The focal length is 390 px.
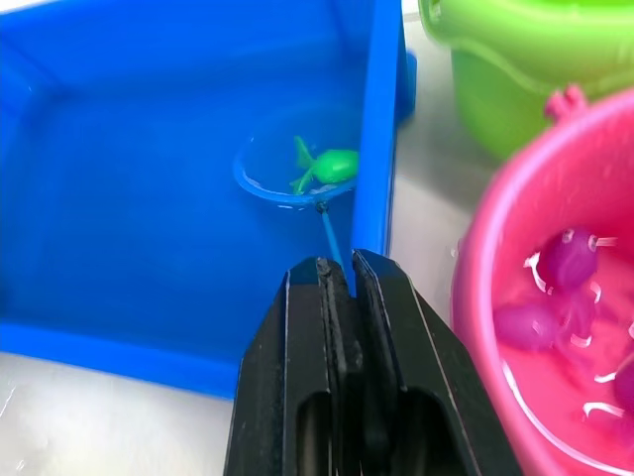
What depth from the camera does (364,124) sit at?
138mm

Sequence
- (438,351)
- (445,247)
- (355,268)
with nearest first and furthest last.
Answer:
1. (438,351)
2. (355,268)
3. (445,247)

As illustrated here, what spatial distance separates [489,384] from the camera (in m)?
0.078

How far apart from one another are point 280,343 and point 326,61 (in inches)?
7.34

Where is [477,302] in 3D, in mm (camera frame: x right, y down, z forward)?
(36, 15, 88)

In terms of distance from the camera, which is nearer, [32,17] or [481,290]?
[481,290]

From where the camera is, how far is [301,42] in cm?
20.7

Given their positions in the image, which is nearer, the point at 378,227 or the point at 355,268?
the point at 355,268

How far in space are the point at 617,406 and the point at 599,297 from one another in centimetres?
3.8

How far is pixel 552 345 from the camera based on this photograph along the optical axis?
0.144m

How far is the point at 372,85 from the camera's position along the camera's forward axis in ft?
0.457

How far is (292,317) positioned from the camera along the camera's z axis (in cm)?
6.5

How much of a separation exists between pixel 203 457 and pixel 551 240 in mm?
170

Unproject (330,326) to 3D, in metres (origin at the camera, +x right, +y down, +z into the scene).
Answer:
(0.002, 0.015, 0.066)

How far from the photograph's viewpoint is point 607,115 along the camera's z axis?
104 millimetres

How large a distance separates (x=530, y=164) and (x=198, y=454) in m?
0.171

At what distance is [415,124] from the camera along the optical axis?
21.0cm

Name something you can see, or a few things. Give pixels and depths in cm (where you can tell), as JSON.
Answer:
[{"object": "pink bucket", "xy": [555, 297], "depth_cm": 14.9}, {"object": "small net", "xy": [287, 176]}]
